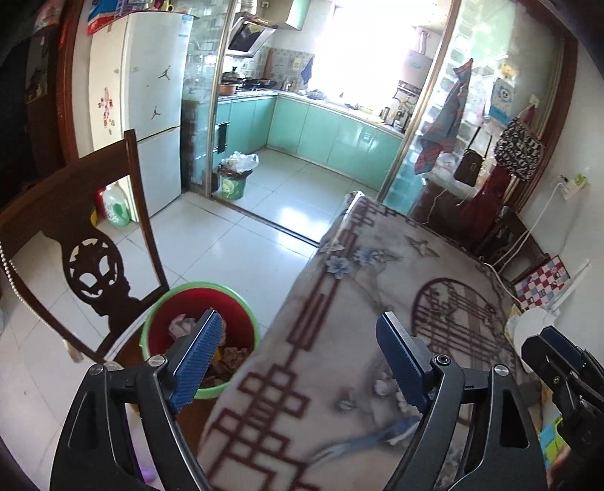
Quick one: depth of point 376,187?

102.7 inches.

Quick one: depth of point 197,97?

50.8 inches.

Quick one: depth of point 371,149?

92.5 inches.

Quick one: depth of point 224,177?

66.1 inches.

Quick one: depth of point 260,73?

98.9 inches.

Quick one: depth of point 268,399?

10.8 inches.

